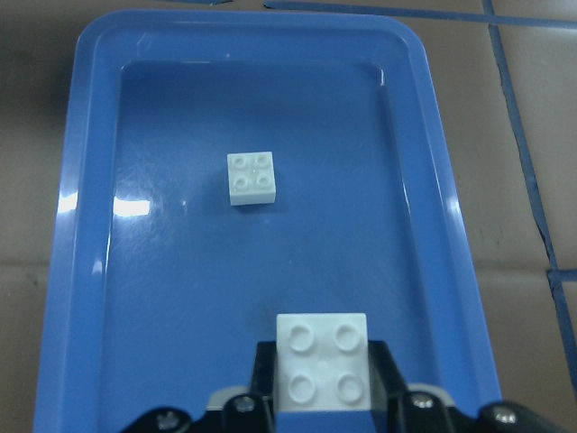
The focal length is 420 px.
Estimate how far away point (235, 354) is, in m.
0.269
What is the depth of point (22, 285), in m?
0.270
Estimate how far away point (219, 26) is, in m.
0.322
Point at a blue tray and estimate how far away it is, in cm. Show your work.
Pixel: (171, 279)
Endpoints: (55, 224), (458, 204)
Size in the image = sqrt((458 - 55)^2 + (224 - 204)^2) = 403 px
Actual size: about 26.1 cm
Distance = focal length * actual size / size in the image = 420 * 26.1 / 403 = 27.2 cm
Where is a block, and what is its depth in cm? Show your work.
Pixel: (321, 347)
Endpoints: (321, 314), (323, 411)
Size in the image = sqrt((323 - 321)^2 + (411 - 314)^2) = 97 px
Actual size: about 3.1 cm
Distance = focal length * actual size / size in the image = 420 * 3.1 / 97 = 13.4 cm
